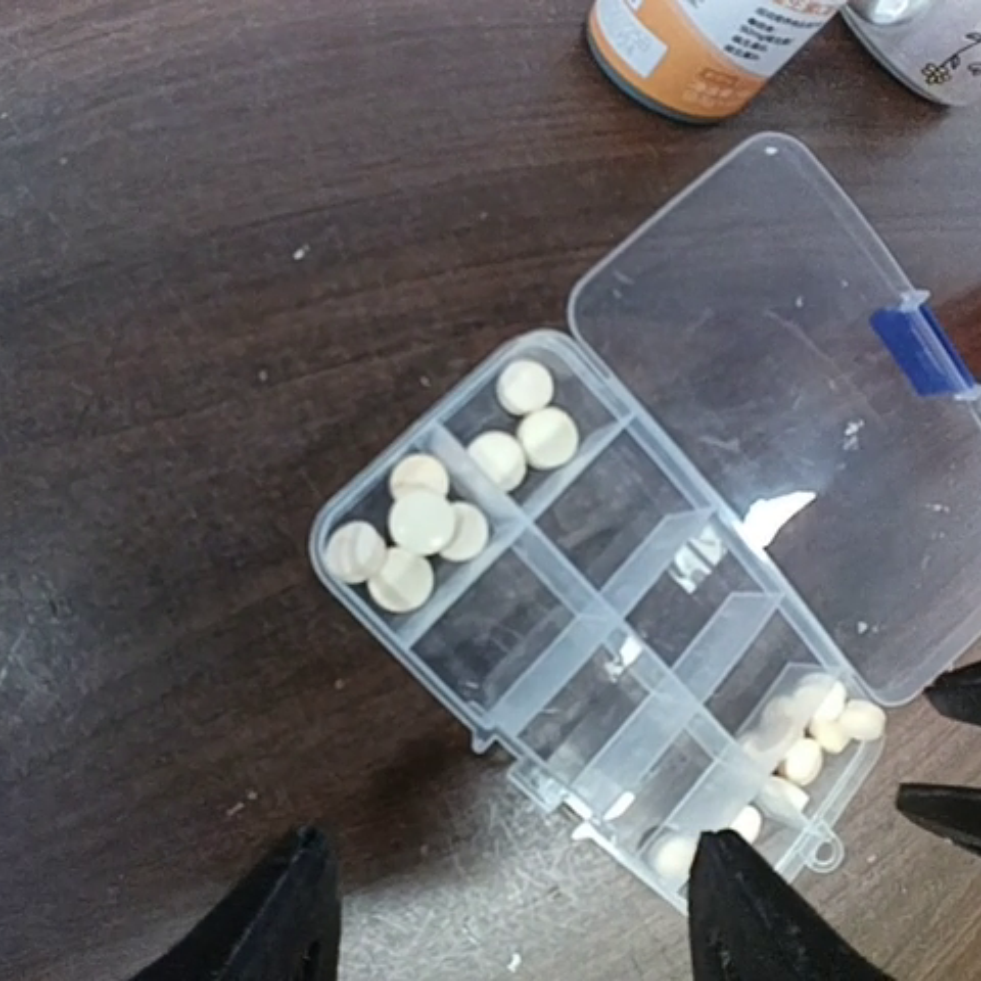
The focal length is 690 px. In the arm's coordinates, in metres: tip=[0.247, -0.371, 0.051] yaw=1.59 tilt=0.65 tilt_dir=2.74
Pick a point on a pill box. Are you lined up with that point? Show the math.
Pill box: pixel (765, 520)
Where the gripper would land if it went straight down: (455, 801)
Error right in the image ≈ 0.076 m
Error up in the image ≈ 0.062 m
Image right, in the arm's axes = (cos(yaw), sin(yaw)) = (cos(1.59), sin(1.59)) = (-0.019, 1.000)
Image up, in the arm's axes = (-sin(yaw), cos(yaw)) = (-1.000, -0.019)
Move = error right × image right + error up × image up = 0.076 × (-0.019, 1.000) + 0.062 × (-1.000, -0.019) = (-0.063, 0.075) m
New position = tip + move = (0.247, -0.371) + (-0.063, 0.075) = (0.184, -0.296) m
Length of the move = √((-0.063)² + 0.075²) = 0.098 m
Lined up (within 0.02 m)? 0.098 ≥ 0.02, so no
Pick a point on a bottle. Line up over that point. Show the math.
Bottle: pixel (691, 60)
Where the gripper would land if it went straight down: (455, 801)
Error right in the image ≈ 0.048 m
Error up in the image ≈ 0.172 m
Image right, in the arm's axes = (cos(yaw), sin(yaw)) = (cos(1.59), sin(1.59)) = (-0.019, 1.000)
Image up, in the arm's axes = (-sin(yaw), cos(yaw)) = (-1.000, -0.019)
Move = error right × image right + error up × image up = 0.048 × (-0.019, 1.000) + 0.172 × (-1.000, -0.019) = (-0.173, 0.045) m
New position = tip + move = (0.247, -0.371) + (-0.173, 0.045) = (0.074, -0.326) m
Length of the move = √((-0.173)² + 0.045²) = 0.179 m
Lined up before the move (within 0.02 m)? 0.179 ≥ 0.02, so no
